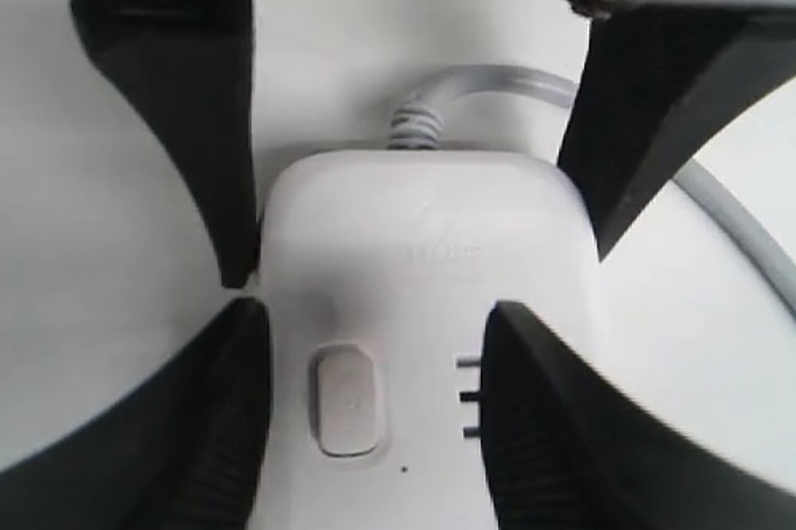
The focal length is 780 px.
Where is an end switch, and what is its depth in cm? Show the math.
Location: (346, 401)
Endpoints: (343, 345), (349, 455)
Apparent size = sqrt((349 - 343)^2 + (455 - 345)^2) = 110 px
Actual size: about 1.9 cm
Distance from the camera = focal length * actual size / apparent size = 780 * 1.9 / 110 = 13.5 cm
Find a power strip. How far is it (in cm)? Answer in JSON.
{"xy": [419, 226], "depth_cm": 15.7}
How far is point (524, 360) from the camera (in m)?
0.10
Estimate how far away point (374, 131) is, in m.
0.20
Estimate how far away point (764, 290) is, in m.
0.20
